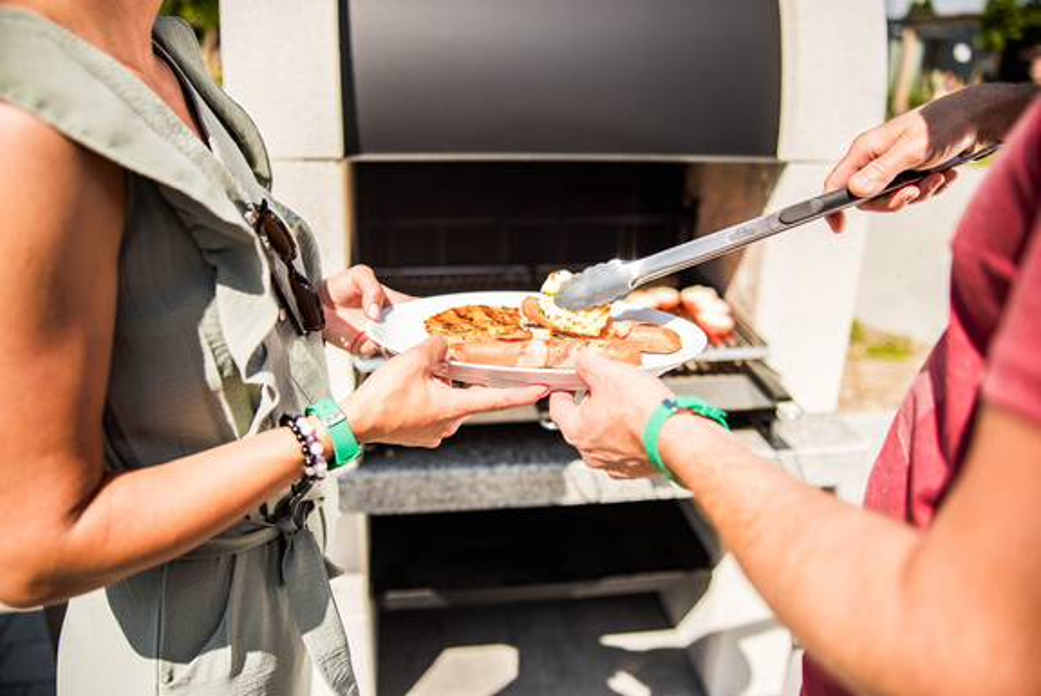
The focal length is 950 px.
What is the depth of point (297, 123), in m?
1.037
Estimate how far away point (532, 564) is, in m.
1.359
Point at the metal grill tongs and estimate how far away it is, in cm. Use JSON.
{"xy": [723, 243], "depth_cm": 75.4}
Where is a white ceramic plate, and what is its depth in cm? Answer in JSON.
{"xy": [416, 313], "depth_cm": 92.6}
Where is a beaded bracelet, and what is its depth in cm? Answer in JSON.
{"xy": [308, 445], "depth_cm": 61.9}
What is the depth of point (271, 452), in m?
0.608
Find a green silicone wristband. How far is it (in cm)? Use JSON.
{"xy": [669, 413], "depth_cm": 62.9}
